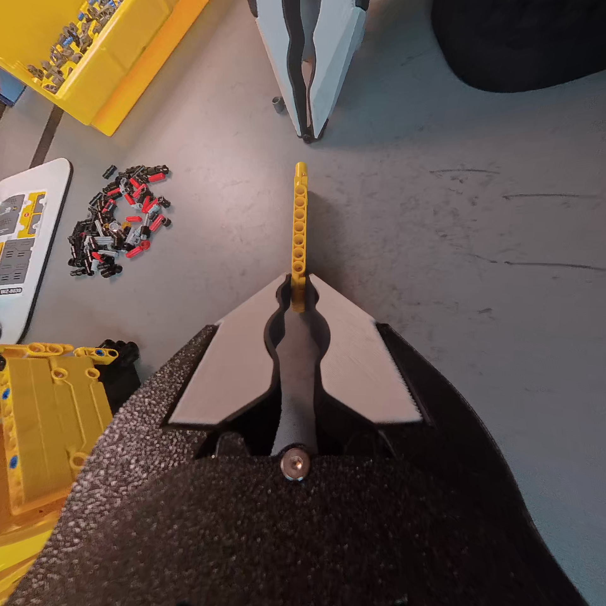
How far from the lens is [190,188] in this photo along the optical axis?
21.8 centimetres

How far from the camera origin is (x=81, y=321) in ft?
0.731

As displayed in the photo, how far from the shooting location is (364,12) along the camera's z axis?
0.440 feet

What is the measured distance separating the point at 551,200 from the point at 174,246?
0.243 meters

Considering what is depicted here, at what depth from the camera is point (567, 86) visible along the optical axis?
0.451ft

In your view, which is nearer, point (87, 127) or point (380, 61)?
point (380, 61)

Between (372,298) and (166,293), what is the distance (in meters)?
0.155

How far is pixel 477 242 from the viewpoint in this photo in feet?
0.440

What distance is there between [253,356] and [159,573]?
0.050 m

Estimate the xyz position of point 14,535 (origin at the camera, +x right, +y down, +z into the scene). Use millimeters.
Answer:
(-95, 77, 84)

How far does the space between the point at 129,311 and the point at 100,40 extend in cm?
24.3

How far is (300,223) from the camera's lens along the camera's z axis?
0.148 metres

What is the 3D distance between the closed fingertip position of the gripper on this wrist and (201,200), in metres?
0.124

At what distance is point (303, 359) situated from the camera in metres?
0.150

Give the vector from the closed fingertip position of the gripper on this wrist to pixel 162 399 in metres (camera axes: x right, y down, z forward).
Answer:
(-0.038, 0.040, -0.084)

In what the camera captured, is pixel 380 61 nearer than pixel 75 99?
Yes

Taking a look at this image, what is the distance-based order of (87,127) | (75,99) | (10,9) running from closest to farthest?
(75,99), (87,127), (10,9)

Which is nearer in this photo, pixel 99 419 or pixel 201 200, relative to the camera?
pixel 99 419

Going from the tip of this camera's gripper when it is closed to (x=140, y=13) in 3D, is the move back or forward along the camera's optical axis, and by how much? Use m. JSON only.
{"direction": "forward", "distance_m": 0.079}

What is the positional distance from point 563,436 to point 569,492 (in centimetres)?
2.0

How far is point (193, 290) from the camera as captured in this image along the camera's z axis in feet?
0.623

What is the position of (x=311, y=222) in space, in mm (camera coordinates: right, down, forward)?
(5, -54, 171)

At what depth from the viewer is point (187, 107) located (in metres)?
0.247

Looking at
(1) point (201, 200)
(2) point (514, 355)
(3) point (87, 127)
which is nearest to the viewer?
(2) point (514, 355)

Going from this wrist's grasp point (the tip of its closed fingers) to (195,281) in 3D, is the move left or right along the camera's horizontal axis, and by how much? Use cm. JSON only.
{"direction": "left", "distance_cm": 8.1}

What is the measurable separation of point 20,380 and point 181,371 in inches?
4.28

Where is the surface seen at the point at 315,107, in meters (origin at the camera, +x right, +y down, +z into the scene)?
(0.008, -0.126, 0.164)
